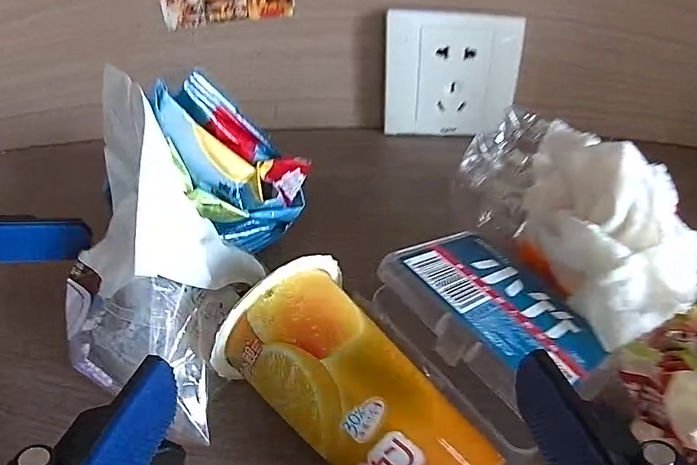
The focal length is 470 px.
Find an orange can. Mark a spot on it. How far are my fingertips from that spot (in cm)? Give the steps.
Where the fingertips would meet: pixel (349, 366), depth ≈ 12.9 cm
Orange can: pixel (348, 393), depth ≈ 12.5 cm
Forward = object depth - fingertip depth = 12.5 - 12.9 = -0.4 cm
Right of the fingertips ≈ 0.0 cm
Down from the fingertips ≈ 0.7 cm
Distance = √(forward² + right² + down²) = √((-0.4)² + 0.0² + 0.7²) = 0.8 cm
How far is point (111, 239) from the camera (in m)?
0.16
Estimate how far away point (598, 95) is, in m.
0.28
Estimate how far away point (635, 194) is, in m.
0.15
